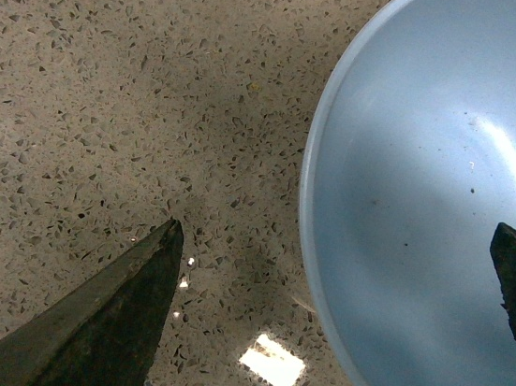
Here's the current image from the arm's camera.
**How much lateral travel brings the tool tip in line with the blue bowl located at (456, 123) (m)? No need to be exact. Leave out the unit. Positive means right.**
0.05

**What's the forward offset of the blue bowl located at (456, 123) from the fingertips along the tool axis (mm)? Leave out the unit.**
58

